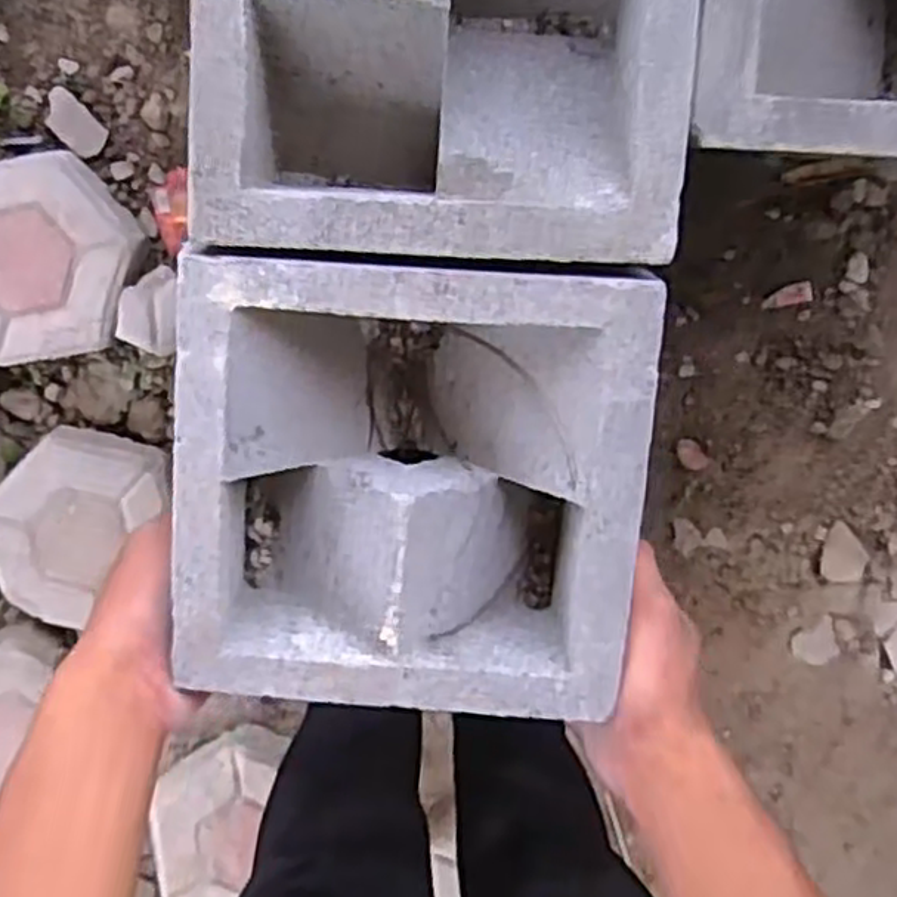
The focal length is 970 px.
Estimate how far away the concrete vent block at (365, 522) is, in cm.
43.6
